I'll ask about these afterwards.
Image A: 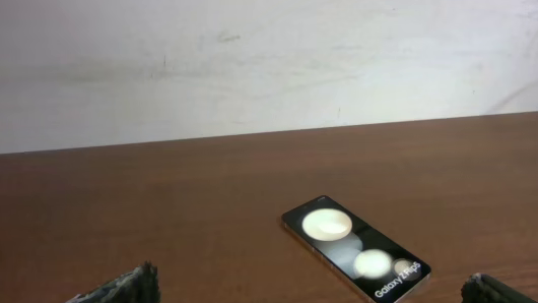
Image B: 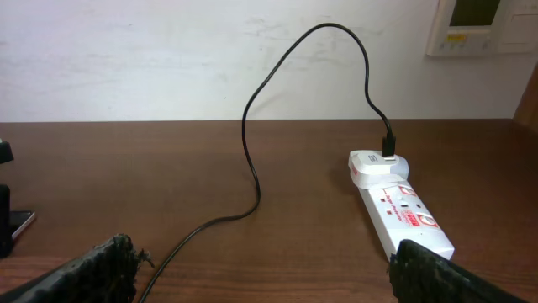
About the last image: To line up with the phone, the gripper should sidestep left.
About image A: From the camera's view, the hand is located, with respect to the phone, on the left.
